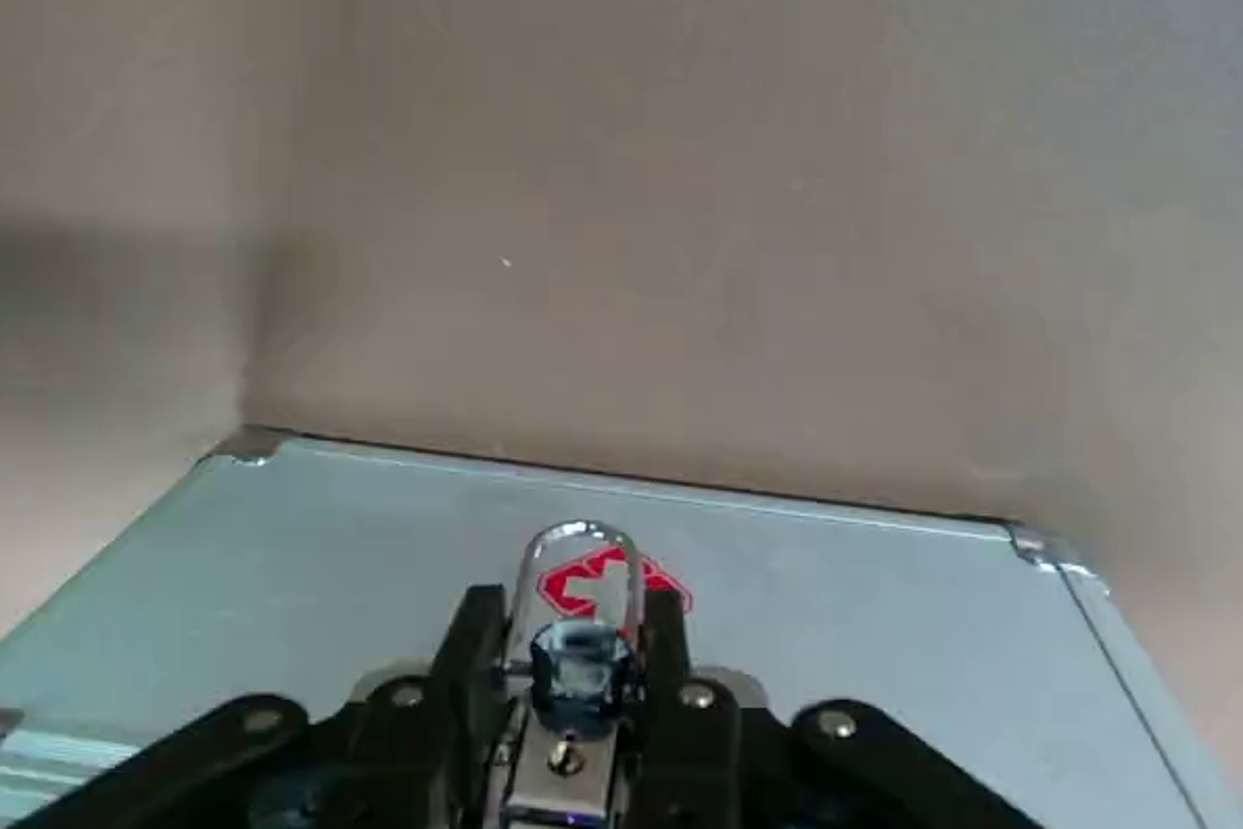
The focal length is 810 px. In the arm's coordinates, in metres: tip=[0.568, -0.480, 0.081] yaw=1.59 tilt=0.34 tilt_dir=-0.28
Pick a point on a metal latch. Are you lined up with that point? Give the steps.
Metal latch: pixel (579, 660)
Where the gripper would land: (577, 631)
Gap right in the image ≈ 0.004 m
Gap up in the image ≈ 0.013 m, after correcting for the viewing angle (in raw pixels, the point is below the landing spot)
Image right, in the arm's axes = (cos(yaw), sin(yaw)) = (cos(1.59), sin(1.59)) = (-0.019, 1.000)
Image up, in the arm's axes = (-sin(yaw), cos(yaw)) = (-1.000, -0.019)
Move = gap right × image right + gap up × image up = 0.004 × (-0.019, 1.000) + 0.013 × (-1.000, -0.019) = (-0.013, 0.004) m
Goal = tip + move = (0.568, -0.480) + (-0.013, 0.004) = (0.555, -0.476) m
Distance to move = √((-0.013)² + 0.004²) = 0.014 m
Lined up (within 0.02 m)? 0.014 < 0.02, so yes
